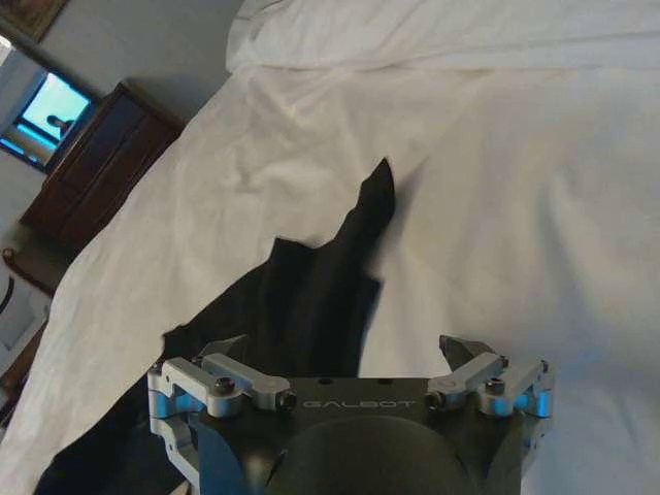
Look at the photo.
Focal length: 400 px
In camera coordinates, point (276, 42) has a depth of 0.7 meters.
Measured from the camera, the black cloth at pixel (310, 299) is 0.3 meters away.
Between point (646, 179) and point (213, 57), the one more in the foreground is point (646, 179).
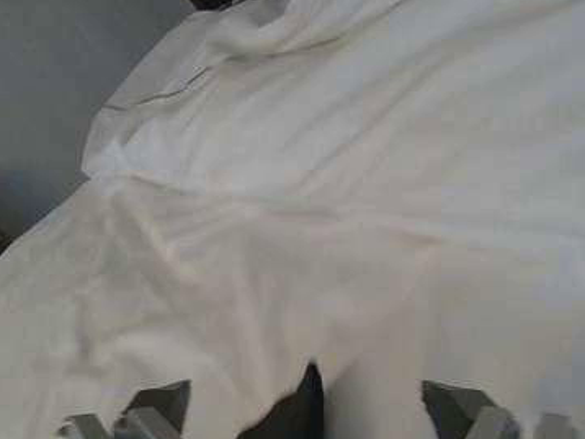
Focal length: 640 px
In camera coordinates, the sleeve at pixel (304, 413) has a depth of 0.3 meters.
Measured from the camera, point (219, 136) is 0.6 meters away.
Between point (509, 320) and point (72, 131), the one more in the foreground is point (509, 320).
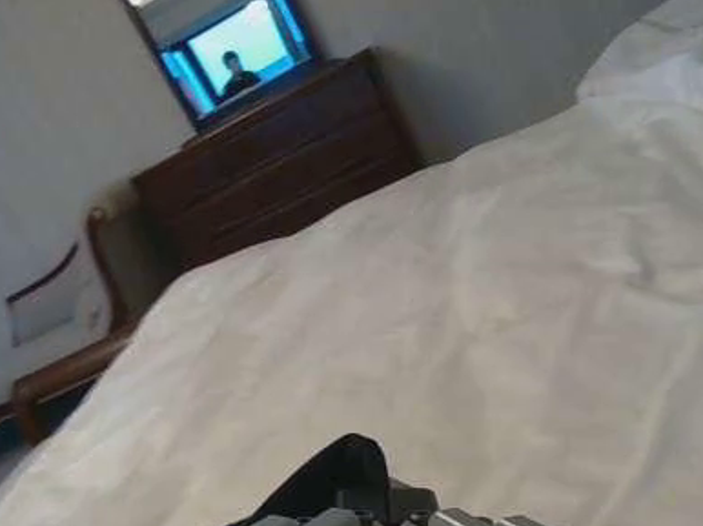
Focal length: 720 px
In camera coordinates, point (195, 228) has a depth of 3.1 meters.
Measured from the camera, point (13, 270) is 3.7 meters away.
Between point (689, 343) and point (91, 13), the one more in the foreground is point (689, 343).
